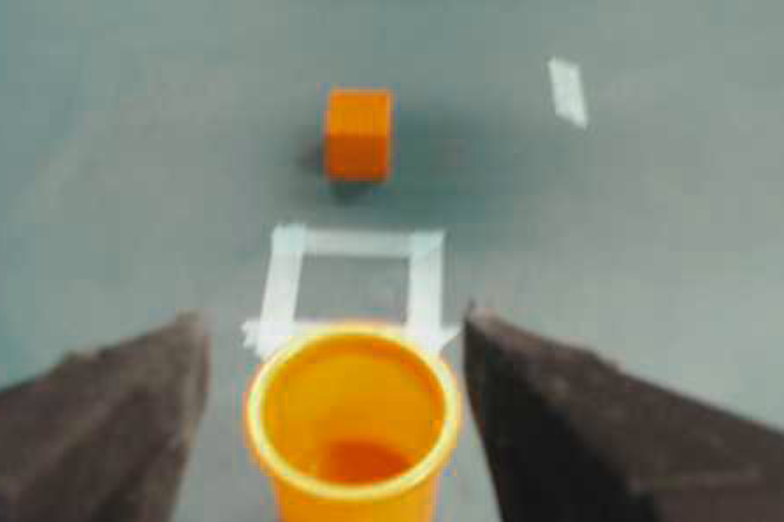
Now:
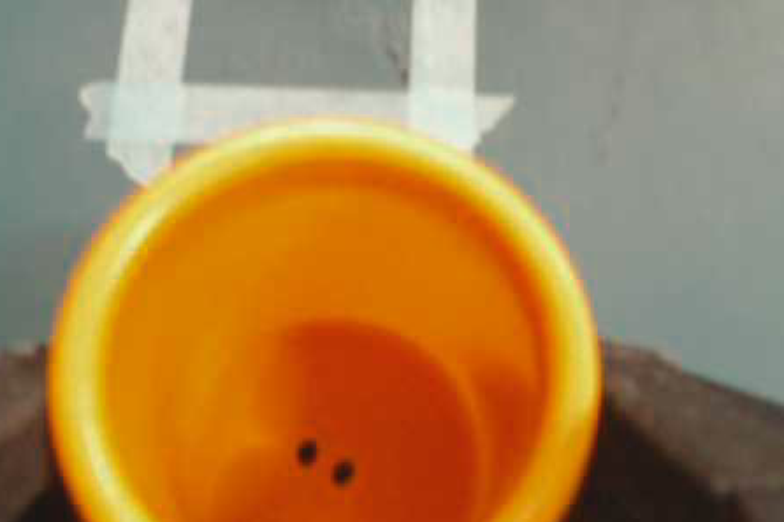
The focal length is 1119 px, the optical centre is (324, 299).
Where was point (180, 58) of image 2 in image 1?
[292, 310]
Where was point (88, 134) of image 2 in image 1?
[245, 345]
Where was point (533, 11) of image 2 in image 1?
[469, 292]
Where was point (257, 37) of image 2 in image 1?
[331, 301]
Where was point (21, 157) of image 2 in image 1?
[213, 354]
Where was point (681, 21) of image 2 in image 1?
[544, 297]
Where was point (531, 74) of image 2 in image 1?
[467, 320]
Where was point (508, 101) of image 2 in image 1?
[455, 332]
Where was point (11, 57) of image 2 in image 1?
[208, 309]
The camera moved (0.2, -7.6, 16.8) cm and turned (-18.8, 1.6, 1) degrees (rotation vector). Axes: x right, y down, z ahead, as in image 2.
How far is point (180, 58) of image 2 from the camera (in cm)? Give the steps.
Same point in image 1: (292, 310)
Lens distortion: small
Without the rotation = (292, 310) rotated by (18.8, -1.6, -1) degrees = (255, -69)
Disparity in y = -69 - 58 = -127 px
Pixels from centre = -69 - 299 = -368 px
Depth = (focal length * move down - pixels from centre * move ahead) / disparity = (1119 * (-7.6) - (-368) * 16.8) / (-127) = (-8504.4 - (-6182.4)) / (-127) = -2322 / (-127) = 18.3 cm
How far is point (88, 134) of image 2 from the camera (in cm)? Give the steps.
Same point in image 1: (245, 345)
Lens distortion: small
Without the rotation = (245, 345) rotated by (18.8, -1.6, -1) degrees = (207, -30)
Disparity in y = -30 - 134 = -164 px
Pixels from centre = -30 - 299 = -329 px
Depth = (focal length * move down - pixels from centre * move ahead) / disparity = (1119 * (-7.6) - (-329) * 16.8) / (-164) = (-8504.4 - (-5527.2)) / (-164) = -2977.2 / (-164) = 18.2 cm
